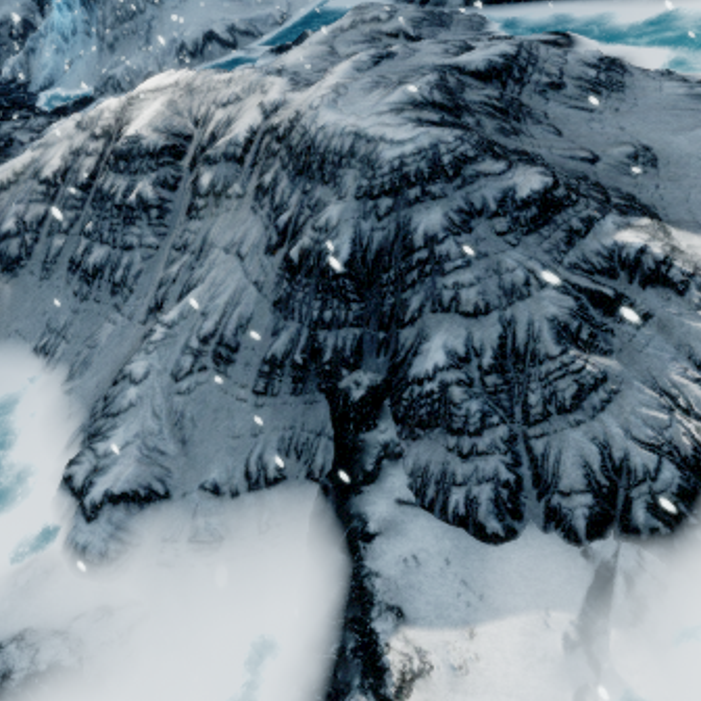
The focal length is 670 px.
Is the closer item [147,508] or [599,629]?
[599,629]

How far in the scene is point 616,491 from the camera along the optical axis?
3.97 metres

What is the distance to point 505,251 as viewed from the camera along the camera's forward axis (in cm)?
468

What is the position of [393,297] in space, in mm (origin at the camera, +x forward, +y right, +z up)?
(4881, 302, 399)

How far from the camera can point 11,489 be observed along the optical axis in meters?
6.22

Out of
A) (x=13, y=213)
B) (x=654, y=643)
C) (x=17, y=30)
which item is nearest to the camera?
(x=654, y=643)

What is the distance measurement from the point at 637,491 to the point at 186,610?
2958 millimetres

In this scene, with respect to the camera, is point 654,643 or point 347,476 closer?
point 654,643

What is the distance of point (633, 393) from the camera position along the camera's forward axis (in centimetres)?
419

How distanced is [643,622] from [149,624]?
10.0 ft

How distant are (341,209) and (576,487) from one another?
2662mm

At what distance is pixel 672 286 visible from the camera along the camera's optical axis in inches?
177

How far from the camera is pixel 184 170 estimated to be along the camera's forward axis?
7.48 m

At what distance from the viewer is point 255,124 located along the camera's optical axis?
7007 mm

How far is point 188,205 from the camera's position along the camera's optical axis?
7.11m

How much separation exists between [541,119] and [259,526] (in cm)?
437

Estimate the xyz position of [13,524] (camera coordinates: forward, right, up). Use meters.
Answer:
(5.83, -2.99, -1.53)

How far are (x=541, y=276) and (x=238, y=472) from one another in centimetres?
259

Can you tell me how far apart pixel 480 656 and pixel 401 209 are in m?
2.98

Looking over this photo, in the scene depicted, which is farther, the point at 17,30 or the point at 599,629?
the point at 17,30

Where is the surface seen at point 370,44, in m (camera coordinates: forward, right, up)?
(9.61, 0.28, 4.52)

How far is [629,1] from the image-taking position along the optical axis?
9.22 meters

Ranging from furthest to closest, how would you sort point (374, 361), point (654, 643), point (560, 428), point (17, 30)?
point (17, 30)
point (374, 361)
point (560, 428)
point (654, 643)
